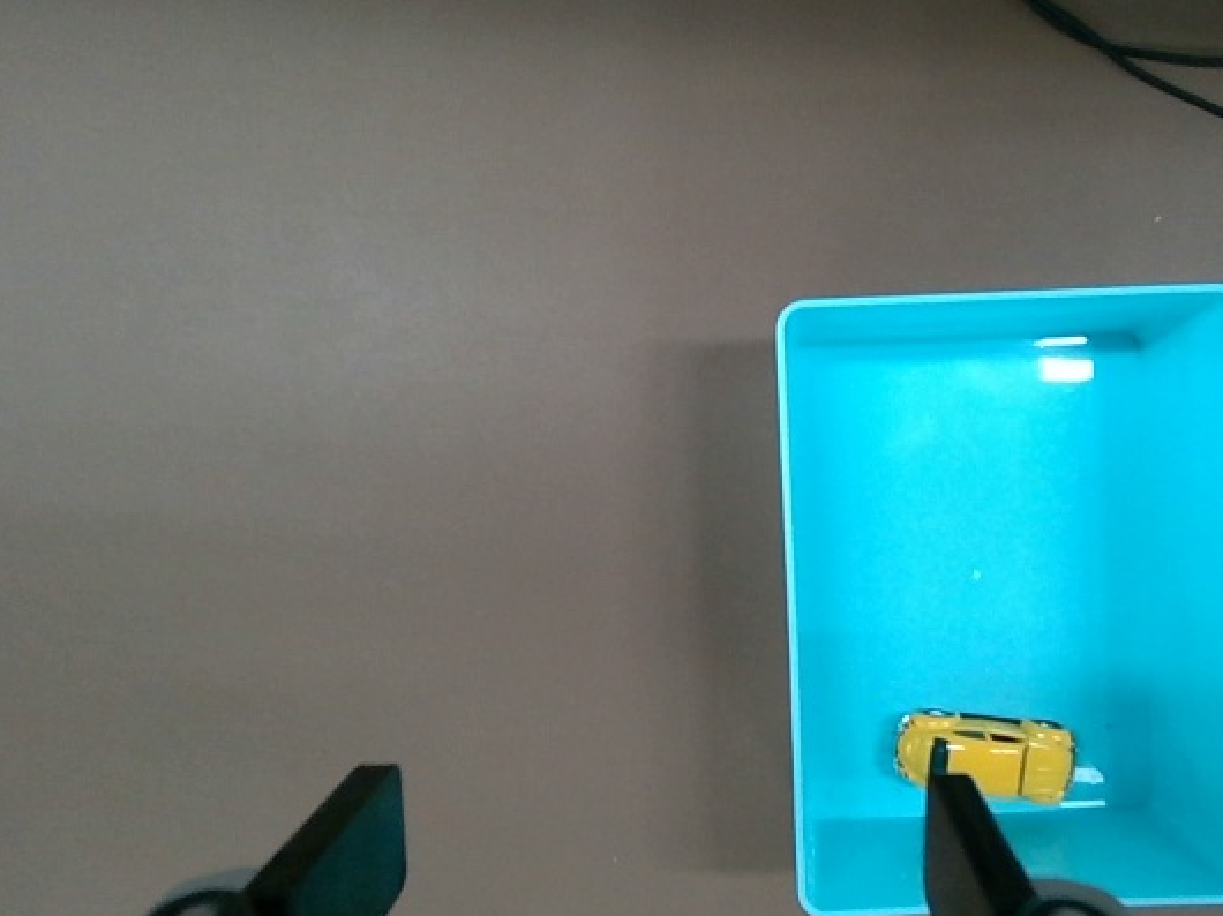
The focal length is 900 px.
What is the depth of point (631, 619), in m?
0.56
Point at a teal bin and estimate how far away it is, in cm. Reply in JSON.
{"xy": [1018, 469], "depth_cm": 55.2}
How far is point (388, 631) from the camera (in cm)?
55.8
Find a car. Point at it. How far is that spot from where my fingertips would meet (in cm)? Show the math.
Where the fingertips would meet: at (671, 792), depth ≈ 16.4 cm
Car: at (1014, 757), depth ≈ 52.3 cm
Ahead = object depth - fingertip depth = 52.3 - 16.4 = 35.9 cm
Right of the fingertips ≈ 17.8 cm
Down from the fingertips ≈ 11.1 cm
Distance = sqrt(ahead^2 + right^2 + down^2) = sqrt(35.9^2 + 17.8^2 + 11.1^2) = 41.6 cm
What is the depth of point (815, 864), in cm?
49.9
